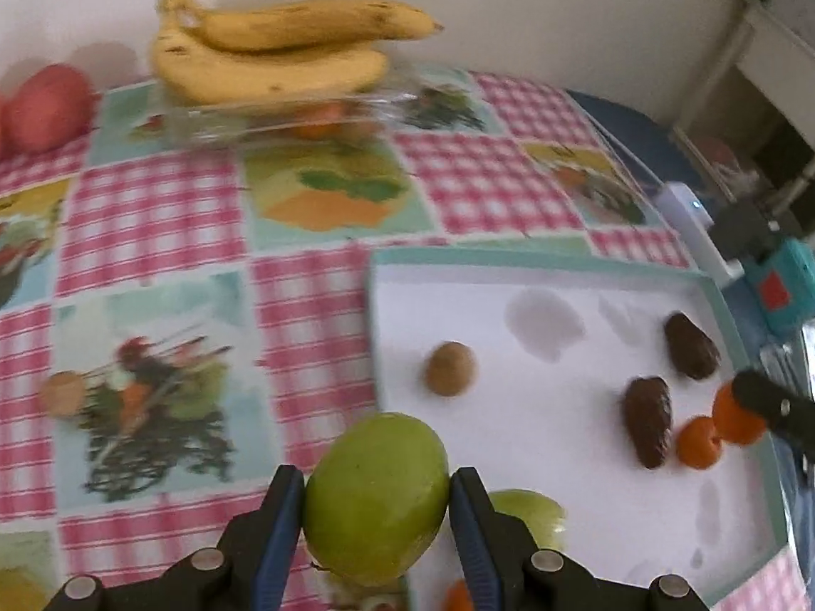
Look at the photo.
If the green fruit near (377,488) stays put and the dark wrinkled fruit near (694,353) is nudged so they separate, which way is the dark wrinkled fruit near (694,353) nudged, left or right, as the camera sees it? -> right
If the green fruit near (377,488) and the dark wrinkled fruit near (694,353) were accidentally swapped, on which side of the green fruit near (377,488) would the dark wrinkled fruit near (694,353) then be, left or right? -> left
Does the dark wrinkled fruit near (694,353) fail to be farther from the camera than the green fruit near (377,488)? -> no
